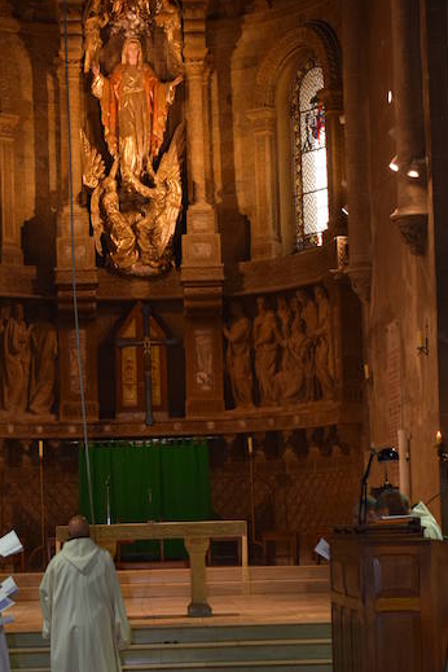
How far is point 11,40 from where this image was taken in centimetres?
2414

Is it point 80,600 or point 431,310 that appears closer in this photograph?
point 80,600

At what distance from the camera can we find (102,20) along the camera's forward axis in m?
23.6

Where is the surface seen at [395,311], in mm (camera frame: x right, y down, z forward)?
(2178, -311, 19186)

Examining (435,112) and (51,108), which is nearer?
(435,112)

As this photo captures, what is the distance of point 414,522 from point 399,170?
988cm

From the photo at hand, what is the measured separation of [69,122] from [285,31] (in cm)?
368

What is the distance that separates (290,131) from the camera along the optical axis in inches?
952

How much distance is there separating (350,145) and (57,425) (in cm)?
605

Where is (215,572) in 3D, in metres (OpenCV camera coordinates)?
(-0.11, 3.17, 20.03)

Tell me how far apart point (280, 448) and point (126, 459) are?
239cm

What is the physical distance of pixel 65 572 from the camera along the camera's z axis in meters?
11.6

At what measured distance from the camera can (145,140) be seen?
2379 centimetres

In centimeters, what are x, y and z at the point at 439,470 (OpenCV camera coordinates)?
(234, 146, 1632)

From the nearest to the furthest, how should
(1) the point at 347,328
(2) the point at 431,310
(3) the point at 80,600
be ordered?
(3) the point at 80,600 → (2) the point at 431,310 → (1) the point at 347,328

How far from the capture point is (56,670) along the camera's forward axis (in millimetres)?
11113

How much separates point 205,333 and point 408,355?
18.5 ft

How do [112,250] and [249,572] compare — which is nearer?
[249,572]

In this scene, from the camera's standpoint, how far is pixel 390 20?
19.6 metres

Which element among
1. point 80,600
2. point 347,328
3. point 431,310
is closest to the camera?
point 80,600

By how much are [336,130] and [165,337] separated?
4.15m

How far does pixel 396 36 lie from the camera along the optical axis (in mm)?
17779

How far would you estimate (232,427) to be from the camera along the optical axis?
22.7 meters
